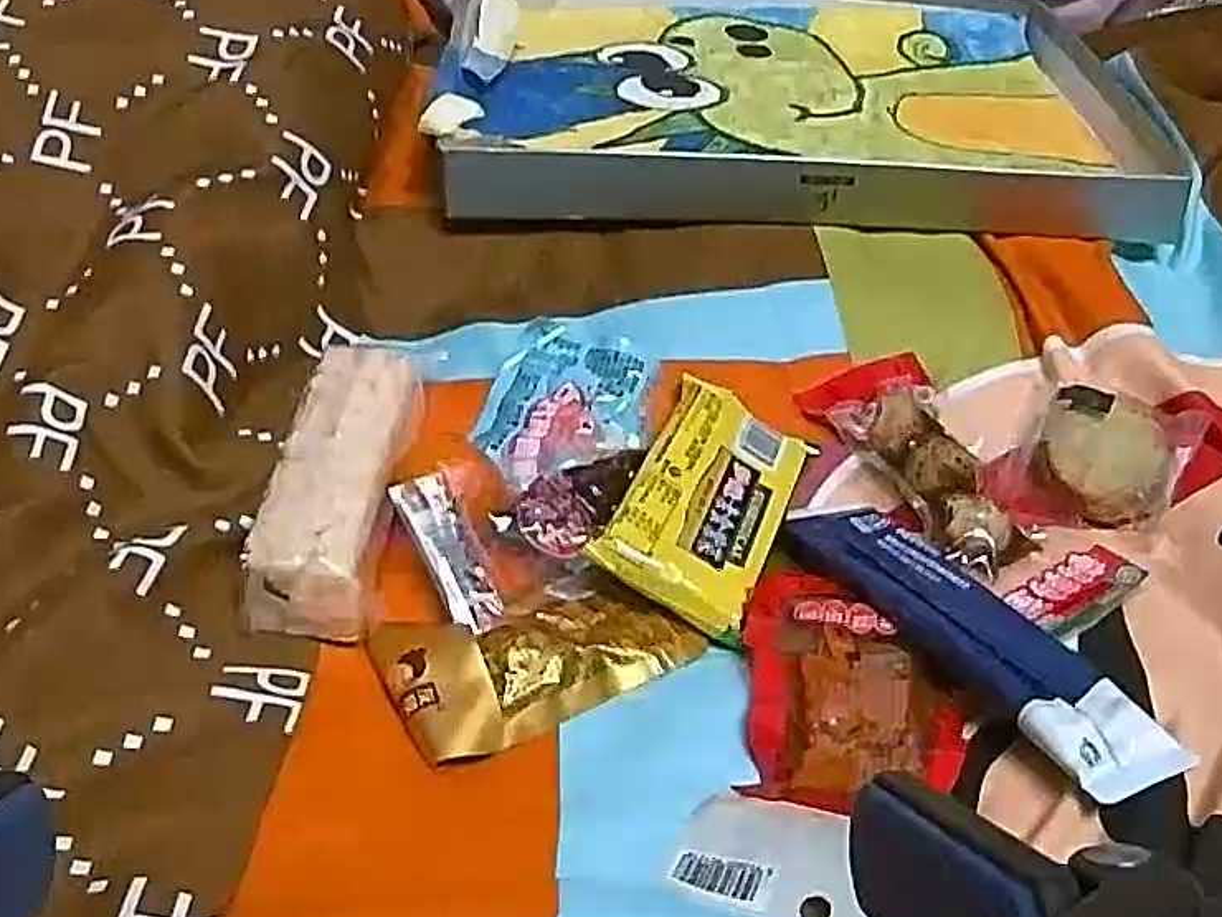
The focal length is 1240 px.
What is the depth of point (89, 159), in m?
0.474
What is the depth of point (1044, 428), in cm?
42.4
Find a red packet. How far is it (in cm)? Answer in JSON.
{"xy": [852, 696], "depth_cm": 32.4}
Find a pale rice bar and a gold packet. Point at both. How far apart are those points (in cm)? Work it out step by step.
Pale rice bar: at (332, 489), depth ≈ 37.4 cm
Gold packet: at (522, 679), depth ≈ 35.0 cm
Offset in the image plane ≈ 7.8 cm
Depth offset = 37.4 - 35.0 = 2.4 cm
Distance = sqrt(offset in the image plane^2 + depth offset^2) = sqrt(7.8^2 + 2.4^2) = 8.2 cm
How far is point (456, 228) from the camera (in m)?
0.538
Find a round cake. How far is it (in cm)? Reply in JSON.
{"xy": [1100, 456], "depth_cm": 40.8}
